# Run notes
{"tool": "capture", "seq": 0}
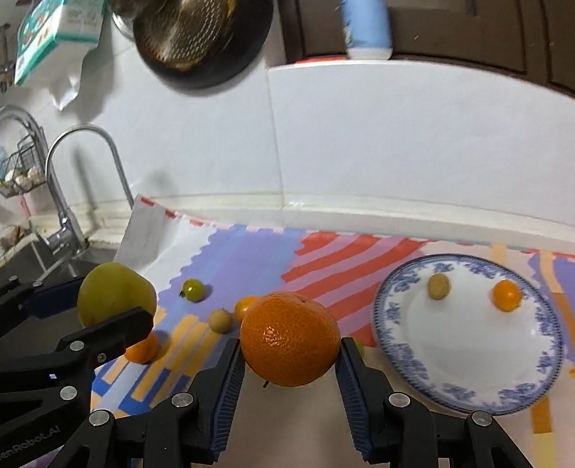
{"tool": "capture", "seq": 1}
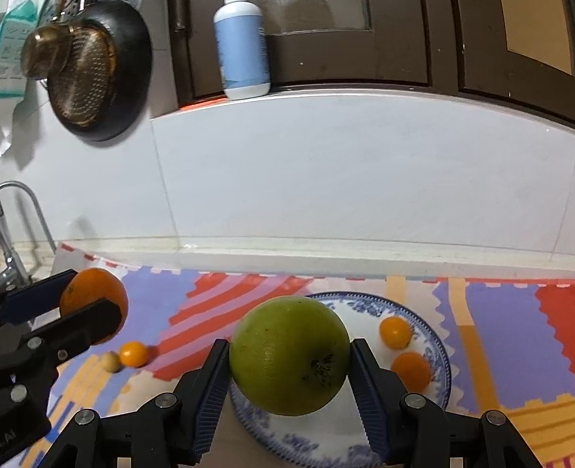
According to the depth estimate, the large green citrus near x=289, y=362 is 4 inches from the camera.
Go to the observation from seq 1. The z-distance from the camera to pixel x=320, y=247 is 15 inches.
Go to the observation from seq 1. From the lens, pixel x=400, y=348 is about 10 inches away.
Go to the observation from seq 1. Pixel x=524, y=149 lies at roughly 10 inches from the camera.
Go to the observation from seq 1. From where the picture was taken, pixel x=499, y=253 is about 13 inches away.
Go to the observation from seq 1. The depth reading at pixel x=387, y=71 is 13 inches.
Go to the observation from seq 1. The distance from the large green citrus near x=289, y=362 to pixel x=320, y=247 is 12 inches.
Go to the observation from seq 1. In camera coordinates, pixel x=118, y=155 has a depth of 15 inches.
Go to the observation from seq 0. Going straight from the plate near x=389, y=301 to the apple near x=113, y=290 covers 10 inches.
